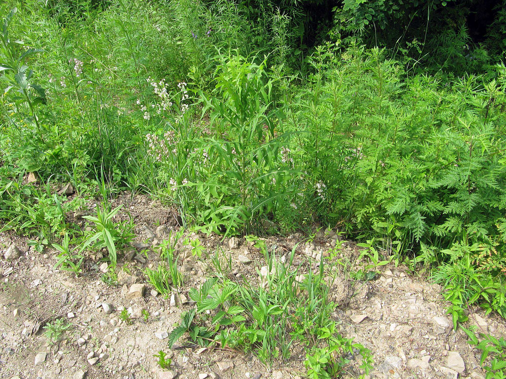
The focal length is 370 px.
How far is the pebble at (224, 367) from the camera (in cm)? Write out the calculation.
Edges: (216, 364), (233, 364)
Physical size ≈ 9.9 cm
Apparent size = 233 - 216 = 17 px
Distance from the camera = focal length · physical size / apparent size = 370 · 9.9 / 17 = 215.5 cm
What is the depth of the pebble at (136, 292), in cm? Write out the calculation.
Edges: (125, 294), (144, 293)
Physical size ≈ 12.8 cm
Apparent size = √((144 - 125)² + (294 - 293)²) = 19 px
Distance from the camera = focal length · physical size / apparent size = 370 · 12.8 / 19 = 249.3 cm
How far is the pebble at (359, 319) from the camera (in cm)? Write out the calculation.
Edges: (349, 317), (367, 316)
Physical size ≈ 11.6 cm
Apparent size = √((367 - 349)² + (317 - 316)²) = 18 px
Distance from the camera = focal length · physical size / apparent size = 370 · 11.6 / 18 = 238.4 cm
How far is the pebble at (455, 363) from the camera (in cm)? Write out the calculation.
Edges: (457, 352), (457, 372)
Physical size ≈ 12.0 cm
Apparent size = 372 - 352 = 20 px
Distance from the camera = focal length · physical size / apparent size = 370 · 12.0 / 20 = 222.0 cm
